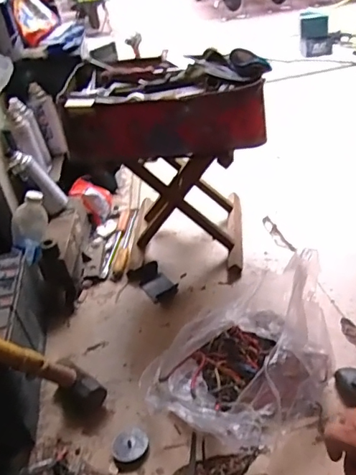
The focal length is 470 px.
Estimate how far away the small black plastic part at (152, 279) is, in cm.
105.2
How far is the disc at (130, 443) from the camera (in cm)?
75.1
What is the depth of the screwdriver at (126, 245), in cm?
116.5
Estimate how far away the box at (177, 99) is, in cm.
94.7
